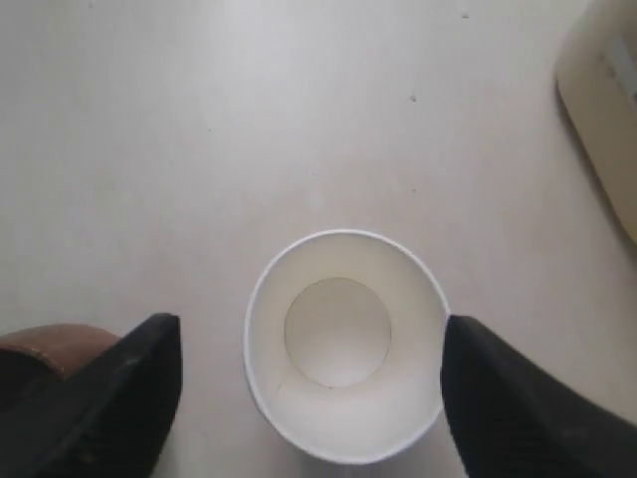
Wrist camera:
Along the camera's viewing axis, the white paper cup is 25 cm out.
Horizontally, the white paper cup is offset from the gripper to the right.
